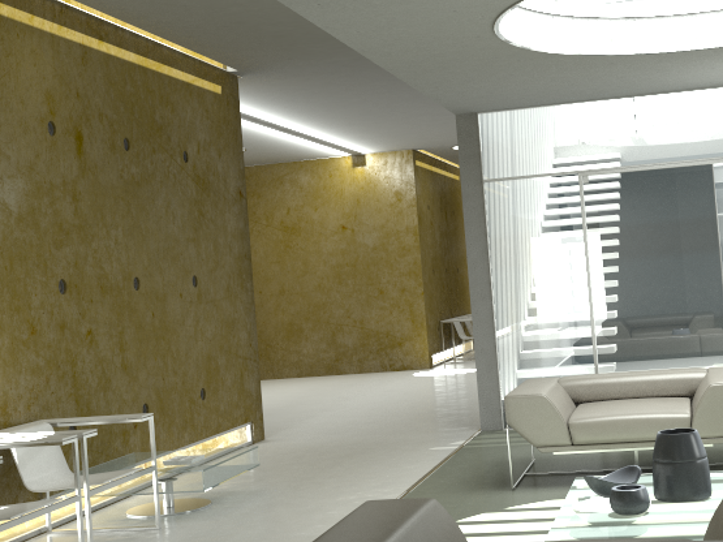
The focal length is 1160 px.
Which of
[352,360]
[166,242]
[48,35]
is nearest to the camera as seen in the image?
[48,35]

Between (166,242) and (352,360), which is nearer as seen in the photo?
(166,242)

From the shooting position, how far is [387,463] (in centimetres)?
850

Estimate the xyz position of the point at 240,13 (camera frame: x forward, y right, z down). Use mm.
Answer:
(8265, -856, -1829)

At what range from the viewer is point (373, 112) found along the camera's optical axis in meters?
13.4

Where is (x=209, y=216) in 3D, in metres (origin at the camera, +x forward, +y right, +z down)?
(9.74, -1.26, -0.45)

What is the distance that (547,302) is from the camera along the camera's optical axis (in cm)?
962

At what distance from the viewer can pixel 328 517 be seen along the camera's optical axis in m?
6.67

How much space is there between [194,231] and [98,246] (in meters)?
1.59

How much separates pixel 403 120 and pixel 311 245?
400 centimetres

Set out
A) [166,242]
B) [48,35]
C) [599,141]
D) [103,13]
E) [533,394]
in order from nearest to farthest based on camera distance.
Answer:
[533,394], [48,35], [103,13], [166,242], [599,141]

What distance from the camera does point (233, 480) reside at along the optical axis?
8384 mm

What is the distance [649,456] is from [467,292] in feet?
42.4

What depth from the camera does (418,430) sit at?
10189 millimetres

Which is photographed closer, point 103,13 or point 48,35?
point 48,35

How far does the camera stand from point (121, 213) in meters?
8.28

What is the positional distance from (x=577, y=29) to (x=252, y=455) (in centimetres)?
350

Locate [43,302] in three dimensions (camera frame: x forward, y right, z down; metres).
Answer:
(7.22, -1.92, 0.19)

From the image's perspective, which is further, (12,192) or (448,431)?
(448,431)

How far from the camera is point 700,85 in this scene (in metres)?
9.10

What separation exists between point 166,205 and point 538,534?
4406mm

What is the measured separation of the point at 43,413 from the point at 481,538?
114 inches

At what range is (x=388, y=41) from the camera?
6.66 m
